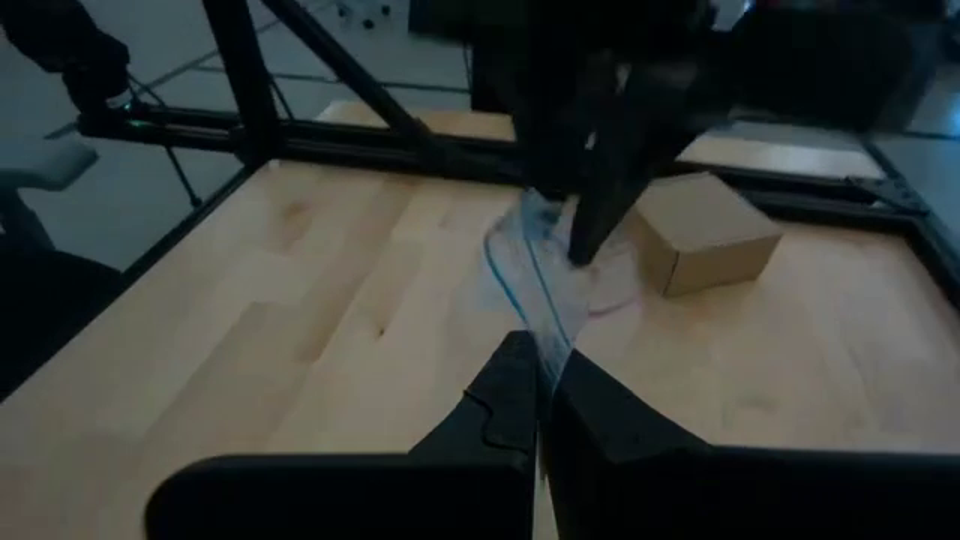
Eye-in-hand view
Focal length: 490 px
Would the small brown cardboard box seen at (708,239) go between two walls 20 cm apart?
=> yes
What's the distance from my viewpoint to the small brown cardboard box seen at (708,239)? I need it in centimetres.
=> 40.9 cm
